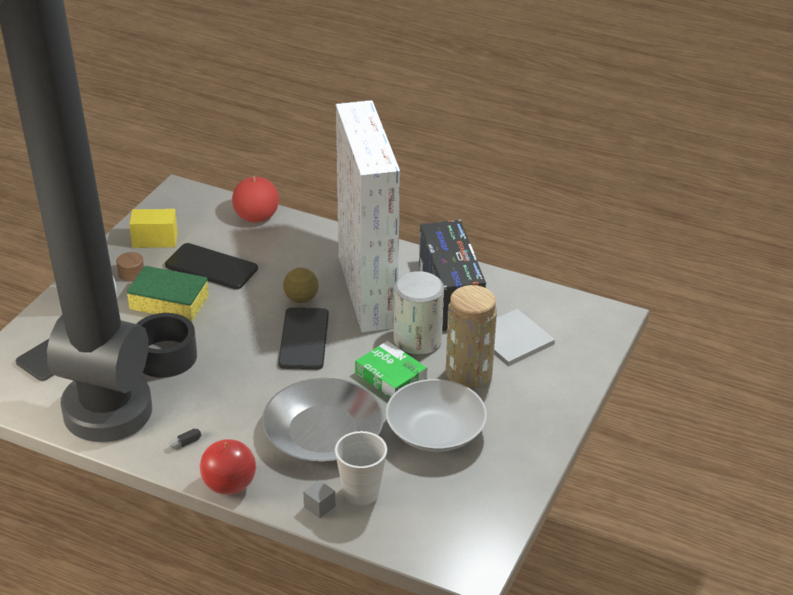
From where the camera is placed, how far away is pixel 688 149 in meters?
3.747

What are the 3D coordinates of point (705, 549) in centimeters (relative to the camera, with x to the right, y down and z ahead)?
(58.3, 47.5, 264.1)

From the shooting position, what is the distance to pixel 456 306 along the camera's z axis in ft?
6.556

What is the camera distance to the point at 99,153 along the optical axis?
3701 millimetres

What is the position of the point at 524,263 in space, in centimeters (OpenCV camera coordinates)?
(30.6, -8.0, 334.0)

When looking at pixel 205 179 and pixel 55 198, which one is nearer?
pixel 55 198

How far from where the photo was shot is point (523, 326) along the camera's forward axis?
218.1cm

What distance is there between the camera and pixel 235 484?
1.868 m

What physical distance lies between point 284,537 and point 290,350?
0.358m

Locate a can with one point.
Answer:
[418, 312]

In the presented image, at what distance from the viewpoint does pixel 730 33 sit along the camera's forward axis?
14.011 feet

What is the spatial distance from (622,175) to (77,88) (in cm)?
220.0

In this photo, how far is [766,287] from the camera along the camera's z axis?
3.277m

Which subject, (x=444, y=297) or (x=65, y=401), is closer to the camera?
(x=65, y=401)

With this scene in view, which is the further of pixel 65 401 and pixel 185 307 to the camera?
pixel 185 307

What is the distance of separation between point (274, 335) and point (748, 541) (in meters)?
1.065

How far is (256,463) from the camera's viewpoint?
1952mm

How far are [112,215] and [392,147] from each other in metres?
0.767
